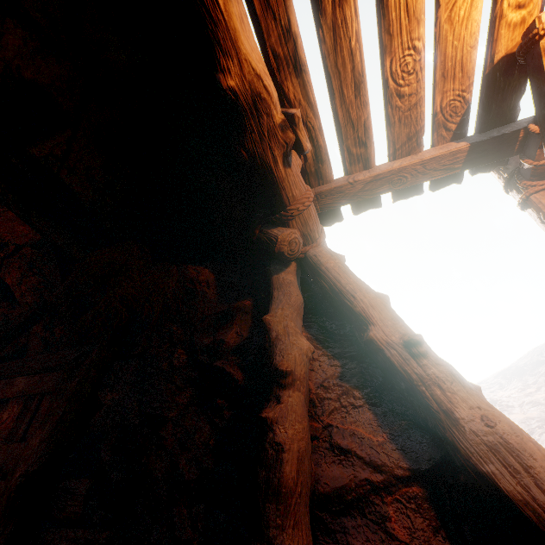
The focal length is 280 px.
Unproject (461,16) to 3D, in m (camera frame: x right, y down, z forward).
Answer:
(1.45, -1.95, 2.11)

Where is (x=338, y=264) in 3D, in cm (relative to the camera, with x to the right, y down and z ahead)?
(66, -8, 276)

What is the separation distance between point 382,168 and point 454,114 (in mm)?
740

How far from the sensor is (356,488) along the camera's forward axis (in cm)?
178

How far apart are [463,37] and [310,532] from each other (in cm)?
370

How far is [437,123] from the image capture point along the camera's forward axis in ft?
8.66

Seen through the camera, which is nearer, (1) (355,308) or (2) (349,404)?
(2) (349,404)

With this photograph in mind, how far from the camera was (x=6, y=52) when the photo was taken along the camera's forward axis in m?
2.14

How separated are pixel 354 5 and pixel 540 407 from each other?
75352 millimetres

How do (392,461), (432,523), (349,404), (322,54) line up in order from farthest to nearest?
(322,54), (349,404), (392,461), (432,523)

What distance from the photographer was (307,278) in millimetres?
3317

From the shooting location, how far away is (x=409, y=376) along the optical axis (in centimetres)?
186

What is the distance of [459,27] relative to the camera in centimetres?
215

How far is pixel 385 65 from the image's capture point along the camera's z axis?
2.34 m

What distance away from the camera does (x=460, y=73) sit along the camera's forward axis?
2.36 meters

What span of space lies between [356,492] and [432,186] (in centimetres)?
301

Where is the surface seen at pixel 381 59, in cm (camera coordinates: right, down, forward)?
(92, -179, 232)

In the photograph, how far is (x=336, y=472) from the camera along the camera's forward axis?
1.88 metres

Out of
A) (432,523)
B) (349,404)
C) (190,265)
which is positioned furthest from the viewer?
(190,265)

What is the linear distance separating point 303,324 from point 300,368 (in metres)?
0.69

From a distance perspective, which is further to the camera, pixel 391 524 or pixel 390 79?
pixel 390 79

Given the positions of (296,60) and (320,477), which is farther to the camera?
(296,60)

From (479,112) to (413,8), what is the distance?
1.14 meters
